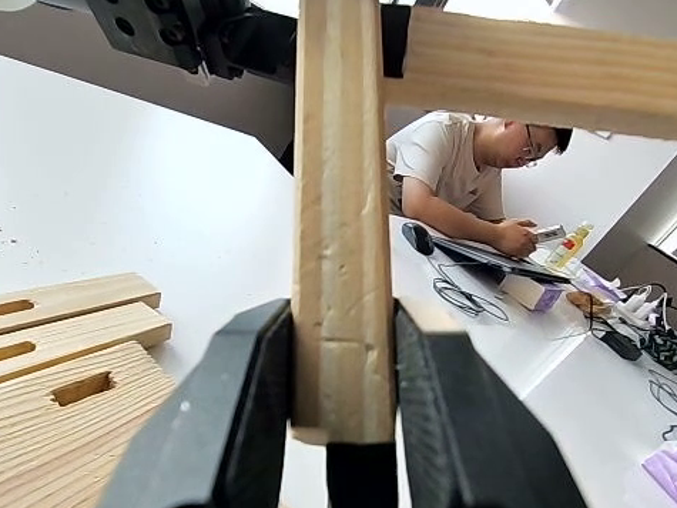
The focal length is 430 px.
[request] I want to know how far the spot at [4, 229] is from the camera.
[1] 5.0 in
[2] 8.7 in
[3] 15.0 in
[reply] [3]
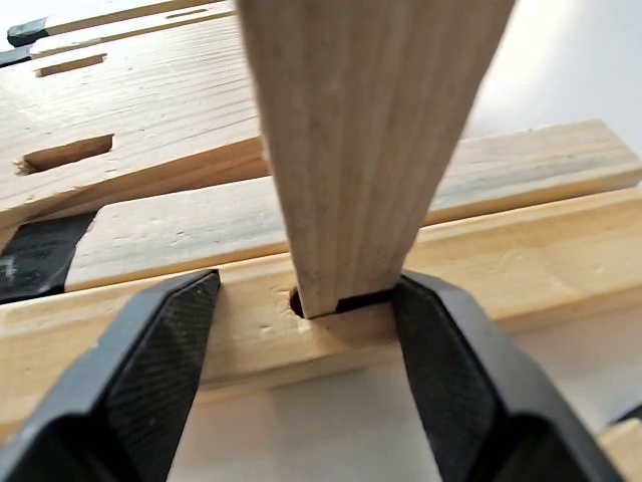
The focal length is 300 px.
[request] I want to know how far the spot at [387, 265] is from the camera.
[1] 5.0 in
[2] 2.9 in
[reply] [2]
